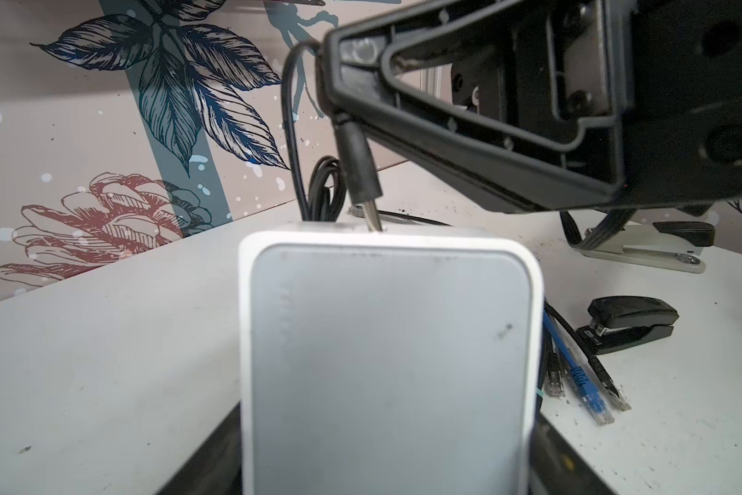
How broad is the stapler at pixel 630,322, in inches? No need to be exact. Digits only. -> 2
